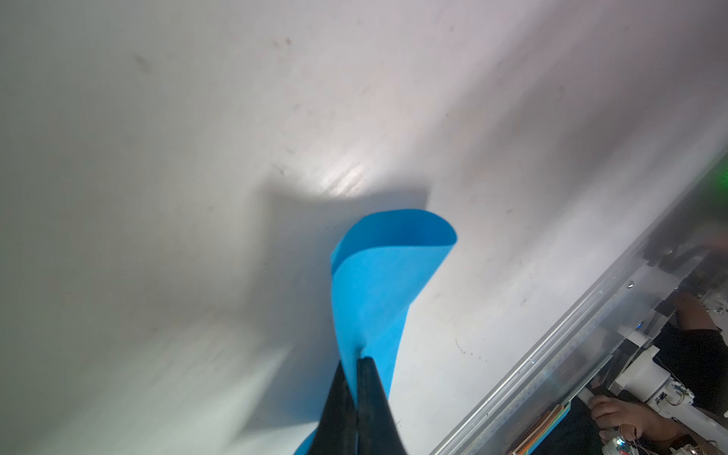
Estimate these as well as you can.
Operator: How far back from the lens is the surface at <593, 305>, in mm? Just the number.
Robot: 293
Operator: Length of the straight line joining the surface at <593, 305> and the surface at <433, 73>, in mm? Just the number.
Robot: 361
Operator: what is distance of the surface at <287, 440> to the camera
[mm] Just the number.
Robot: 118
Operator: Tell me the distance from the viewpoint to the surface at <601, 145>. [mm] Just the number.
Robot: 124
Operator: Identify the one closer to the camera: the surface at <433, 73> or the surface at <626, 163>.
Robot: surface at <433, 73>
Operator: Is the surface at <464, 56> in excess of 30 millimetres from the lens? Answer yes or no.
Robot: yes
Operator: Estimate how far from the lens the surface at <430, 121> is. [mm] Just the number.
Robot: 71
